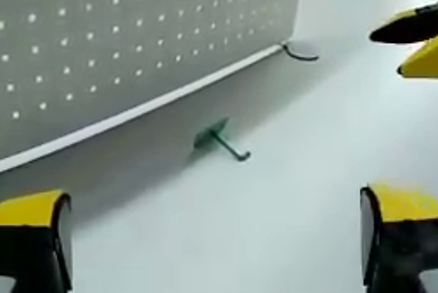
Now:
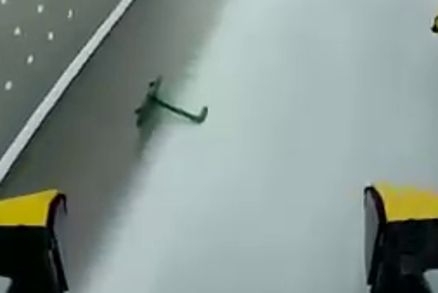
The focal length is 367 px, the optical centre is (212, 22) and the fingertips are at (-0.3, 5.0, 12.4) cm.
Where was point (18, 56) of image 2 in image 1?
[109, 73]
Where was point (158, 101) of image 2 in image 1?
[216, 136]
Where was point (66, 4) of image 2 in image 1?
[160, 56]
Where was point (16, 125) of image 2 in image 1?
[89, 119]
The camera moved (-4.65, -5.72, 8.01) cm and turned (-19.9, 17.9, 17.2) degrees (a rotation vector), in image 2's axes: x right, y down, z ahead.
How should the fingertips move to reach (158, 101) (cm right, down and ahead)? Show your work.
Same point in image 1: (216, 136)
Lens distortion: small
With the camera's turn undone = (216, 136) rotated by (19.9, -17.9, -17.2) degrees = (116, 19)
Disparity in y = 19 - 101 = -82 px
Pixels from centre = 19 - 22 = -3 px
Depth = (focal length · move down - pixels from centre · move ahead) / disparity = (367 · (-5.72) - (-3) · 8.01) / (-82) = (-2099.24 - (-24.03)) / (-82) = -2075.21 / (-82) = 25.3 cm
Right of the camera = (x - centre x) · depth / focal length = (158 - 212) · 25.3 / 367 = -3.7 cm
Down from the camera = (y - centre y) · depth / focal length = (101 - 22) · 25.3 / 367 = 5.4 cm
From the fingertips = (right, down, depth) - fingertips = (-3.7, 5.4, 25.3) - (-0.3, 5.0, 12.4) = (-3.4, 0.4, 12.9) cm
Between the fingers? no
